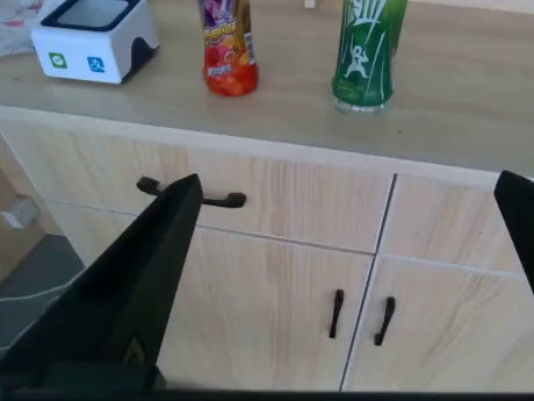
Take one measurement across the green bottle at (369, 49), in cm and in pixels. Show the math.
True span ≈ 5.2 cm
Edges: (339, 46), (393, 53)
Span in pixels = √((393 - 339)² + (53 - 46)²) = 54 px
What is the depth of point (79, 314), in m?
0.069
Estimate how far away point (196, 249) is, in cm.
54.2
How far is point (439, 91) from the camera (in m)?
0.477
